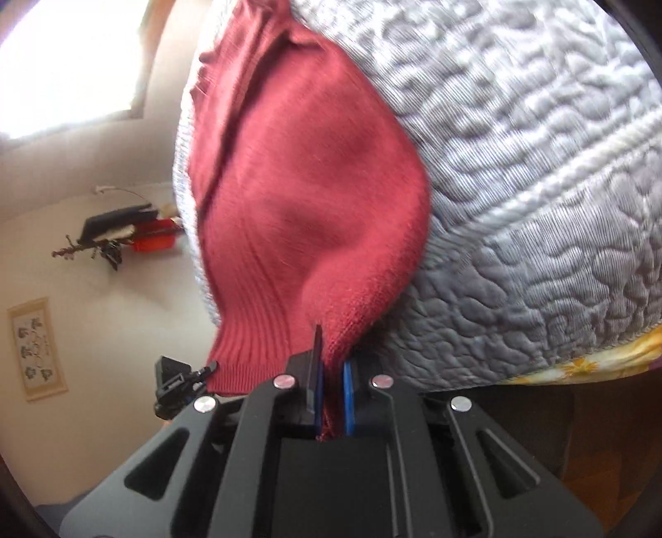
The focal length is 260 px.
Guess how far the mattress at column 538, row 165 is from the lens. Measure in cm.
Roughly 8.3 centimetres.
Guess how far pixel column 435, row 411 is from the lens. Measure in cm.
Roughly 6.3 centimetres.
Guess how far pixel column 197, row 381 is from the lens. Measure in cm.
Roughly 36.2 centimetres.
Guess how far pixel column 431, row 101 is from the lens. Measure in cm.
Roughly 11.1 centimetres.
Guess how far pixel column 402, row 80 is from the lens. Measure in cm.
Roughly 11.6 centimetres.
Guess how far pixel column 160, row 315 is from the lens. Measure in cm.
Roughly 181.7 centimetres.
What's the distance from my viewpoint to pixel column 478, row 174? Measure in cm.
Maybe 10.9 centimetres.
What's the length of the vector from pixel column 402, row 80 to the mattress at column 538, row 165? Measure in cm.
I get 9.2 centimetres.
